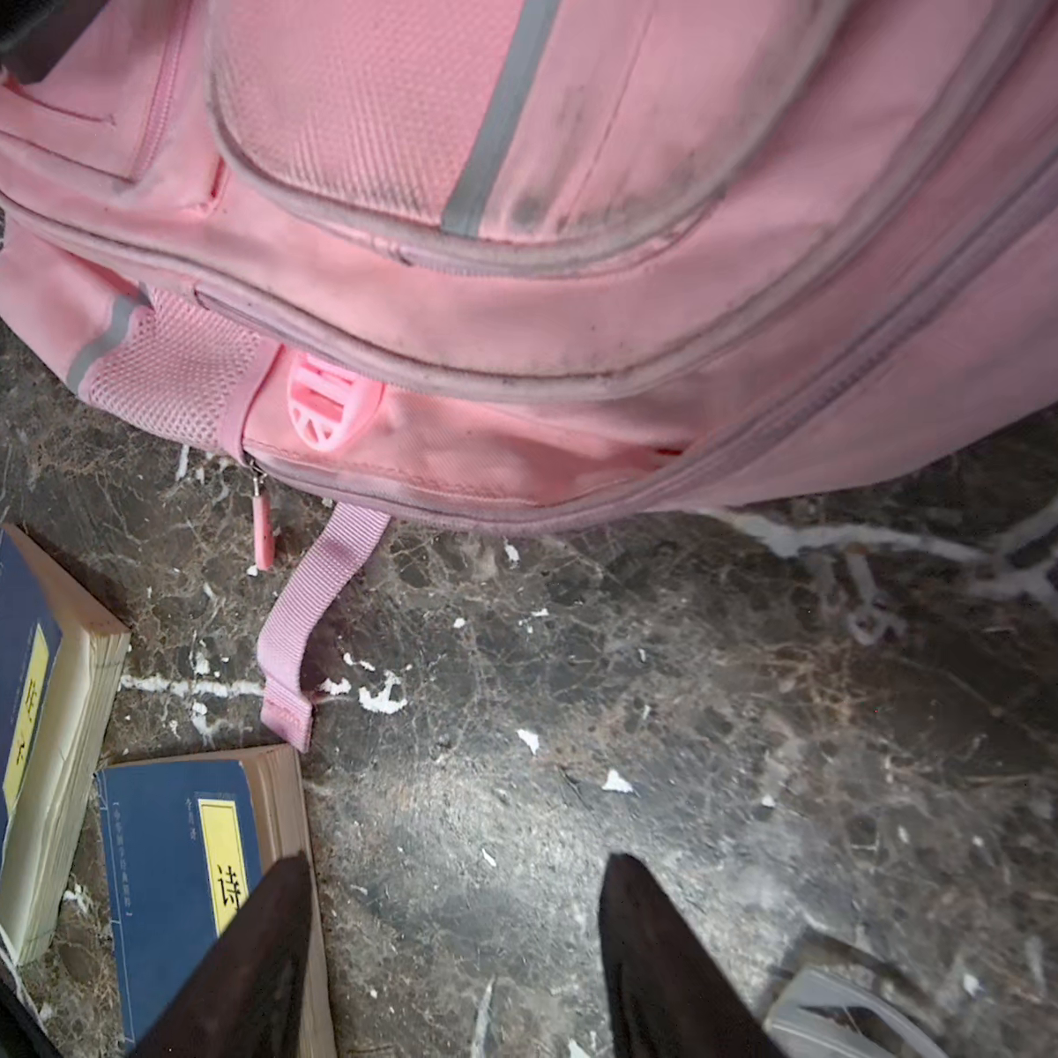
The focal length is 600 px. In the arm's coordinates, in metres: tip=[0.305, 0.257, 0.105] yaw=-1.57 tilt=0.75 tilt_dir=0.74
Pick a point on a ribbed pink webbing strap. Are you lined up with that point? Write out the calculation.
Ribbed pink webbing strap: at (353, 531)
Spot straight below the gripper: (612, 752)
Gap right in the picture ≈ -0.091 m
Gap up in the picture ≈ 0.064 m
Picture right, in the arm's axes = (cos(yaw), sin(yaw)) = (cos(-1.57), sin(-1.57)) = (0.001, -1.000)
Picture up, in the arm's axes = (-sin(yaw), cos(yaw)) = (1.000, 0.001)
Move = gap right · picture right + gap up · picture up = -0.091 · (0.001, -1.000) + 0.064 · (1.000, 0.001) = (0.064, 0.091) m
Target = tip + move = (0.305, 0.257) + (0.064, 0.091) = (0.369, 0.348) m
Length of the move = √(0.064² + 0.091²) = 0.111 m
Lined up (within 0.02 m)? 0.111 ≥ 0.02, so no
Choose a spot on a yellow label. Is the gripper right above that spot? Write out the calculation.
Yellow label: at (41, 651)
Spot straight below the gripper: (612, 752)
Gap right in the picture ≈ -0.272 m
Gap up in the picture ≈ 0.015 m
Picture right, in the arm's axes = (cos(yaw), sin(yaw)) = (cos(-1.57), sin(-1.57)) = (0.001, -1.000)
Picture up, in the arm's axes = (-sin(yaw), cos(yaw)) = (1.000, 0.001)
Move = gap right · picture right + gap up · picture up = -0.272 · (0.001, -1.000) + 0.015 · (1.000, 0.001) = (0.015, 0.272) m
Target = tip + move = (0.305, 0.257) + (0.015, 0.272) = (0.320, 0.529) m
Length of the move = √(0.015² + 0.272²) = 0.272 m
Lined up (within 0.02 m)? 0.272 ≥ 0.02, so no
